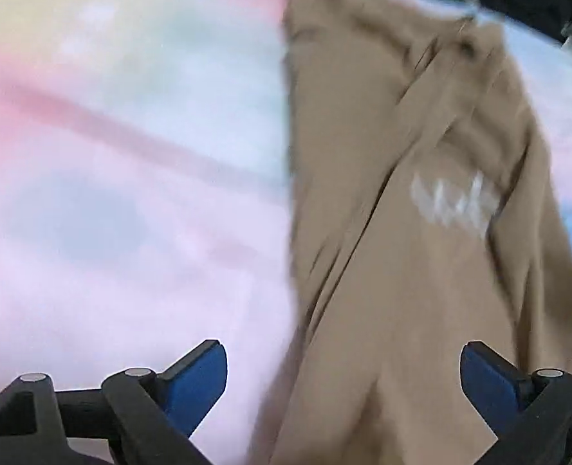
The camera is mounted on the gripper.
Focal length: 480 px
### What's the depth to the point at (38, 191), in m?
0.220 meters

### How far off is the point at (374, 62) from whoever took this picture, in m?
0.421 meters

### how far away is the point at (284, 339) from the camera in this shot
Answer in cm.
22.7 centimeters

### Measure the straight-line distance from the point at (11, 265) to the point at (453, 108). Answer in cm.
38.6 centimeters

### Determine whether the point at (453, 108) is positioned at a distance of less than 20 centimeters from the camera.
No

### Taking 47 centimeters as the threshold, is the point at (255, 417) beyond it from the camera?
No

